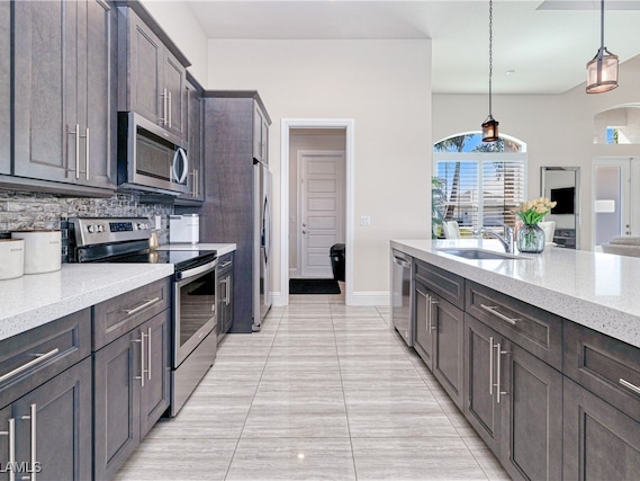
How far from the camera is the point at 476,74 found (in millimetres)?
6260

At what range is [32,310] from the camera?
39.9 inches

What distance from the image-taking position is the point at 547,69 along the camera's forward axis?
236 inches

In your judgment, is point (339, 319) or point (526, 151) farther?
point (526, 151)

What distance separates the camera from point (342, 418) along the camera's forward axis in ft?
7.01

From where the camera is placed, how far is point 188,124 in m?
3.34

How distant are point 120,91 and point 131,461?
6.00ft

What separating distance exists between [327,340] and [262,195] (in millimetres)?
1548

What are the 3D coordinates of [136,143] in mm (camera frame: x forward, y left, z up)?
(2194, 1008, 532)

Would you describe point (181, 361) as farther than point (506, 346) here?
Yes

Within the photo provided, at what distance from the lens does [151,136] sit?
7.94 ft

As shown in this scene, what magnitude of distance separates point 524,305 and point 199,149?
315 centimetres

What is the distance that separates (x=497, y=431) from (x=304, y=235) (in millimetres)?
6106

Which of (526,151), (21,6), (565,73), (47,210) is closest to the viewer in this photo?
(21,6)

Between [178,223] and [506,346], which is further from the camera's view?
[178,223]

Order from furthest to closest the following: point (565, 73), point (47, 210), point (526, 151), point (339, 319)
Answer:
point (526, 151) → point (565, 73) → point (339, 319) → point (47, 210)

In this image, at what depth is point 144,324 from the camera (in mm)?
1754

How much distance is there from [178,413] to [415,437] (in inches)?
49.8

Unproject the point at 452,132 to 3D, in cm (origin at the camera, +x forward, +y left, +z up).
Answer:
(732, -246, 200)

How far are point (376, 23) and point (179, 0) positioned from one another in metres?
2.13

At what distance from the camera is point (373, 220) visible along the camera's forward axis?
5036 millimetres

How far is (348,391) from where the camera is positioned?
248 centimetres

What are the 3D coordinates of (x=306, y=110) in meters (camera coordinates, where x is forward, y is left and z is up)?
(5.00, 0.17, 1.63)
